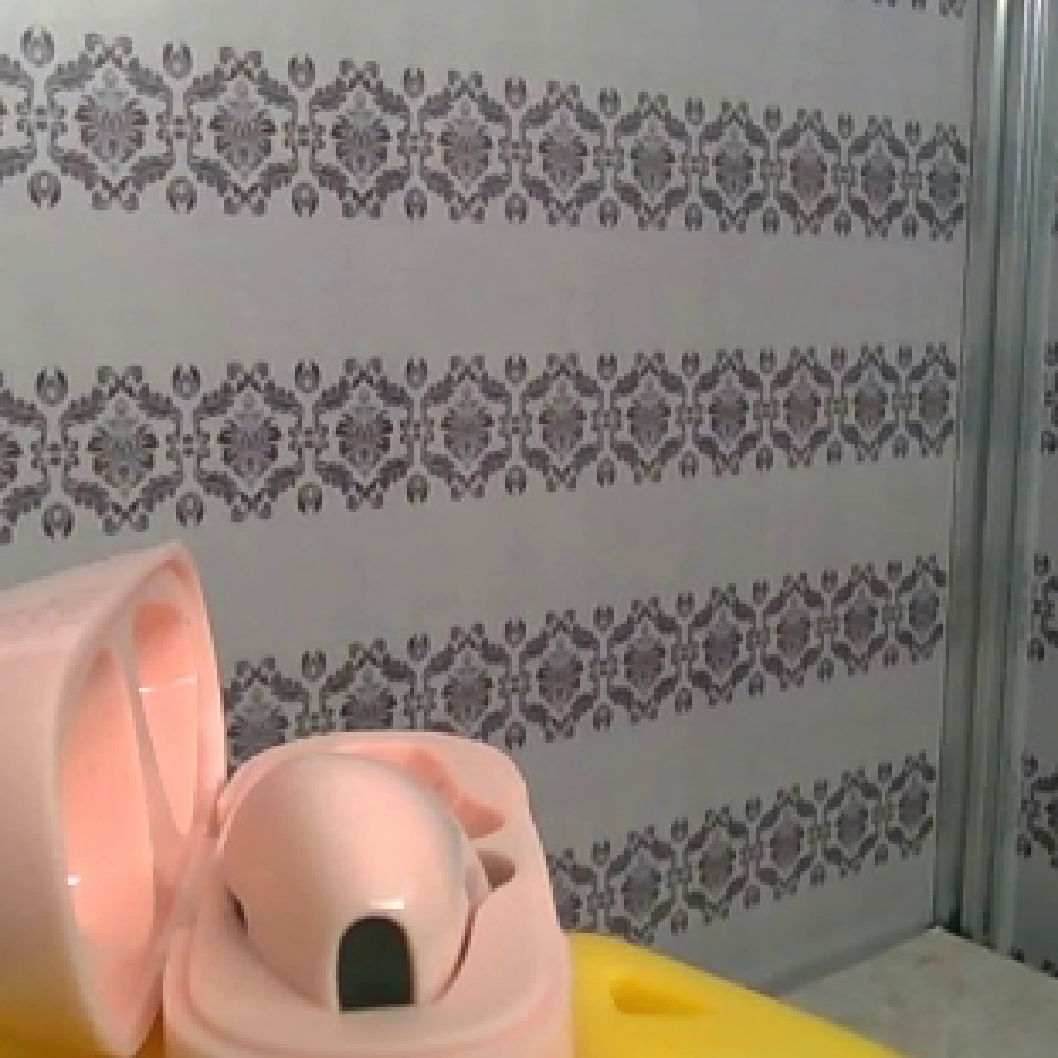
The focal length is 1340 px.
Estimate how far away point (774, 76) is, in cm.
74.0
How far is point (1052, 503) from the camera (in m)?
0.83
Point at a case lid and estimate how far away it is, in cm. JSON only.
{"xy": [35, 757], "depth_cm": 6.1}
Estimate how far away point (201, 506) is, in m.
0.59
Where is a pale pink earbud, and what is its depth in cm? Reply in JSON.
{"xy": [350, 873], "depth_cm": 6.3}
